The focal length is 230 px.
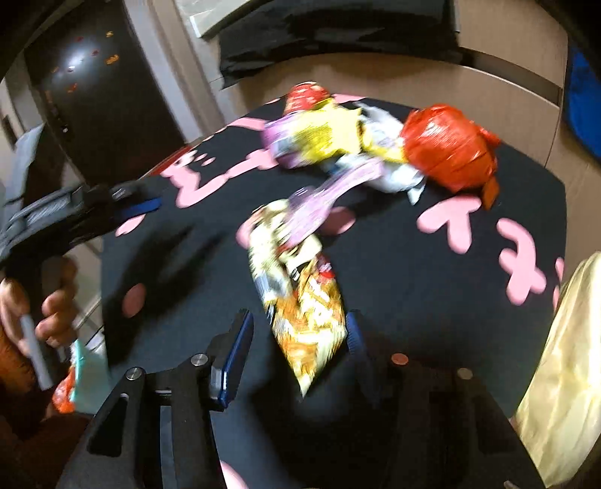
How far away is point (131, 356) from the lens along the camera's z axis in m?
0.165

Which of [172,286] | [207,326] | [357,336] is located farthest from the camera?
[172,286]

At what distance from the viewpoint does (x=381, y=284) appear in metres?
0.146

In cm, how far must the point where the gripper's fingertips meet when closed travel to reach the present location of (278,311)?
1.4

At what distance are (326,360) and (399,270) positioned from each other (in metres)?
0.078

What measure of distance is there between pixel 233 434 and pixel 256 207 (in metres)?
0.200

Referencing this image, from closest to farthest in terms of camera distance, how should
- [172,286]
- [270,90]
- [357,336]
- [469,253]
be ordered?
[357,336], [469,253], [172,286], [270,90]

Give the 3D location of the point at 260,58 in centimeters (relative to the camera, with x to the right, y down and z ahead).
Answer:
(-9.5, -48.0, 40.7)

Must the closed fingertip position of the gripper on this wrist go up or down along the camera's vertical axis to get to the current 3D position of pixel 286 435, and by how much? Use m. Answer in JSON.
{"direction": "down", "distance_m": 0.069}

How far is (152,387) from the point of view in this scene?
0.062 metres

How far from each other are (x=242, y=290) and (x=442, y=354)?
5.79 inches

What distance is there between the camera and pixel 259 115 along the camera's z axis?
0.416 meters

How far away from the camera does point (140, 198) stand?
0.139 metres

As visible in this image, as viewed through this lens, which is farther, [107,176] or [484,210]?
[107,176]

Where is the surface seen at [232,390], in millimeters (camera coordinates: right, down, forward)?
(-25, 50, 73)

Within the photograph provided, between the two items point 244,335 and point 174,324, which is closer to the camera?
point 244,335

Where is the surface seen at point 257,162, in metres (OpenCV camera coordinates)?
(-0.055, -0.123, 0.286)

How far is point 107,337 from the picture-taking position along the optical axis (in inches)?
7.33

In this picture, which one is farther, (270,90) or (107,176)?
(107,176)

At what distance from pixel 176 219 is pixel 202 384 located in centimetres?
25.1

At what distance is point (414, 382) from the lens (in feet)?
0.201

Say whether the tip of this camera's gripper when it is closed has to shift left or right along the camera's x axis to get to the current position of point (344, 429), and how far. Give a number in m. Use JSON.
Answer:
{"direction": "right", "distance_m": 0.024}

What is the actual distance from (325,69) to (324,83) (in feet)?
0.115

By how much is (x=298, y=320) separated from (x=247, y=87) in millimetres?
753

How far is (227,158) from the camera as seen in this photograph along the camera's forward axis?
12.72 inches

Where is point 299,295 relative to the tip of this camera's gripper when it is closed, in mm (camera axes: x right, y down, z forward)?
(-1, -12, 10)

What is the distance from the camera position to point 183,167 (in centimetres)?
36.5
